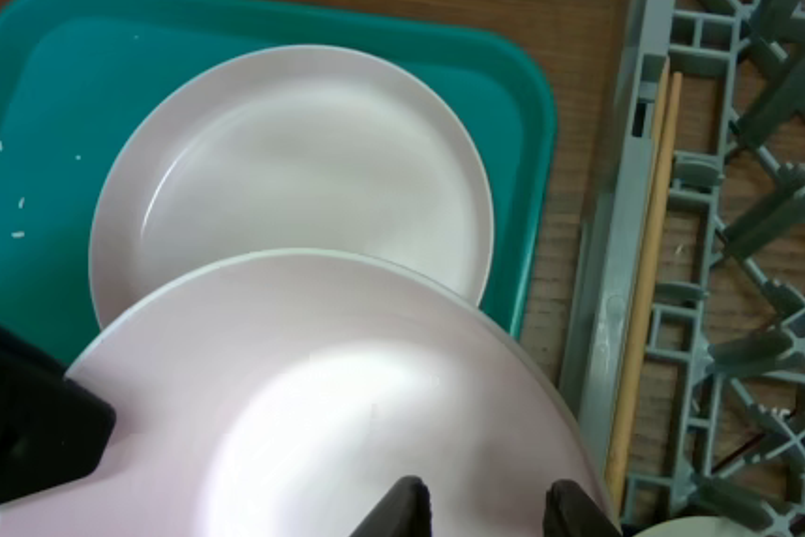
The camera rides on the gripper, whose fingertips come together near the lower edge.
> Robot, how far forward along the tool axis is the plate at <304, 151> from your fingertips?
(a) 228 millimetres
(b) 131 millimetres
(a) 228 millimetres
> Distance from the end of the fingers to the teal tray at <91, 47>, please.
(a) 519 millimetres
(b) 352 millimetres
(b) 352 millimetres
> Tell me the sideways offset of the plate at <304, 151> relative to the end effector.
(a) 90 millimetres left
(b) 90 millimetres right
(a) 90 millimetres left
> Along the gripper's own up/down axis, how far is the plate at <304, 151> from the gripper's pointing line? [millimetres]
8 millimetres up.
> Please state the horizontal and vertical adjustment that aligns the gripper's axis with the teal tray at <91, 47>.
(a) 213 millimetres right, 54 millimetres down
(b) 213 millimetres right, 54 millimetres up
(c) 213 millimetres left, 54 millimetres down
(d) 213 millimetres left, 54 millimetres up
(d) 213 millimetres left, 54 millimetres up
